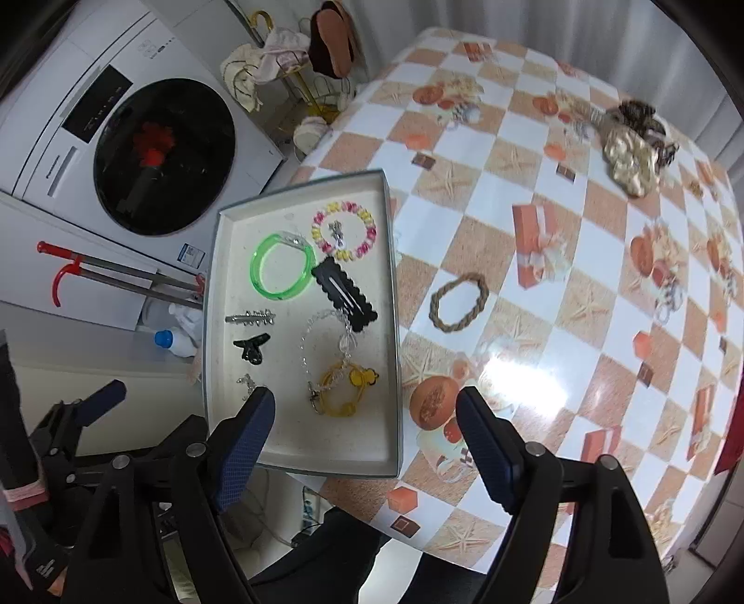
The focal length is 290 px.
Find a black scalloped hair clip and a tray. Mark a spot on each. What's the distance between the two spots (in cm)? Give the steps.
Black scalloped hair clip: at (339, 288), depth ≈ 27.7 cm
Tray: at (362, 445), depth ≈ 25.4 cm
Difference in the image plane ≈ 15.2 cm
Depth difference = 27.7 − 25.4 = 2.3 cm
Total distance = √(difference in the image plane² + depth difference²) = √(15.2² + 2.3²) = 15.4 cm
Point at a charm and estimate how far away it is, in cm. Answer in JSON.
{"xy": [251, 317], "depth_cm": 29.6}
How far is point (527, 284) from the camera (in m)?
0.24
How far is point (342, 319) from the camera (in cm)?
27.5
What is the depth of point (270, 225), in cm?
31.7
